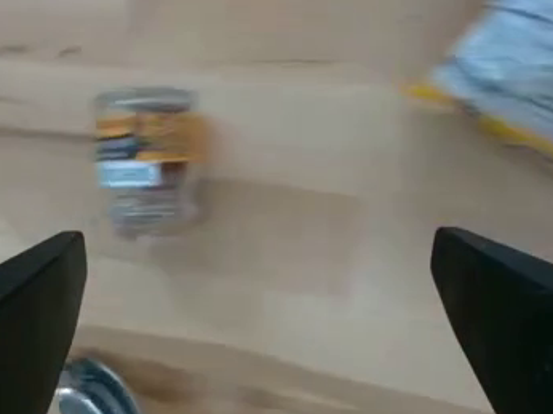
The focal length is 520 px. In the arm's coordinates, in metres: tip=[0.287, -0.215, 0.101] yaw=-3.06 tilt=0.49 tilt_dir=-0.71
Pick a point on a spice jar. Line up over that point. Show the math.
Spice jar: at (149, 122)
Where the gripper would land: (342, 210)
Offset right in the image ~ -0.065 m
Offset up in the image ~ 0.034 m
Image right, in the arm's axes = (cos(yaw), sin(yaw)) = (cos(-3.06), sin(-3.06)) = (-0.997, -0.082)
Image up, in the arm's axes = (-sin(yaw), cos(yaw)) = (0.082, -0.997)
Move = offset right * image right + offset up * image up = -0.065 * (-0.997, -0.082) + 0.034 * (0.082, -0.997) = (0.068, -0.029) m
Target = tip + move = (0.287, -0.215) + (0.068, -0.029) = (0.355, -0.244) m
Distance to move = sqrt(0.068**2 + (-0.029)**2) = 0.074 m
Lined up to begin with (within 0.02 m)? 0.074 >= 0.02, so no
